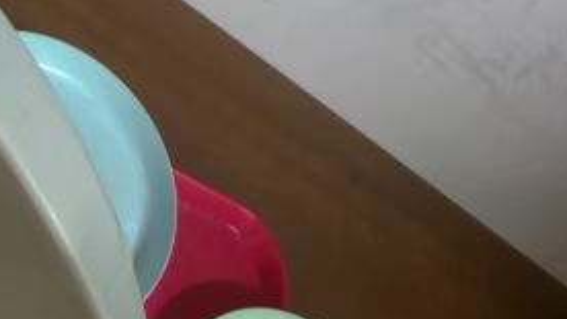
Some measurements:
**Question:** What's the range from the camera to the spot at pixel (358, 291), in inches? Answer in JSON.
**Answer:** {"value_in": 23.8}

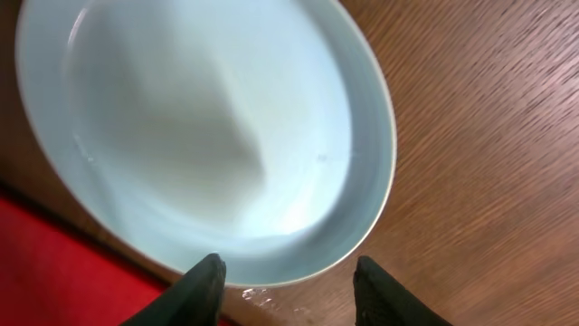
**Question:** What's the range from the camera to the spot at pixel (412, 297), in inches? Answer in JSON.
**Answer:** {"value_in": 2.6}

